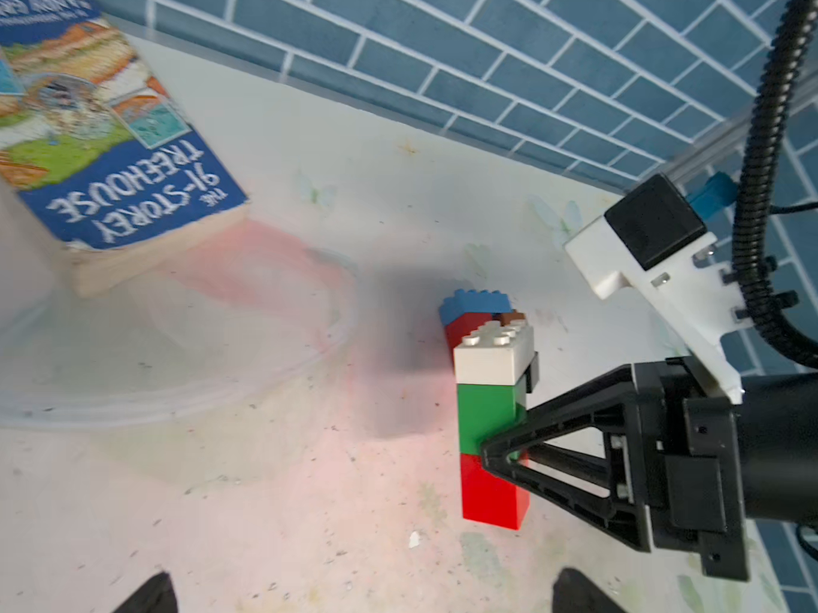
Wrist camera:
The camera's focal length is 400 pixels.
how much left or right till im lined up with the white oblong brick at (490, 352)
Reply in plain English. That's 68 mm to the right.
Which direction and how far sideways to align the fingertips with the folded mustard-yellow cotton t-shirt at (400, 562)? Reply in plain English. I can't spot any folded mustard-yellow cotton t-shirt.
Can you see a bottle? Nope.
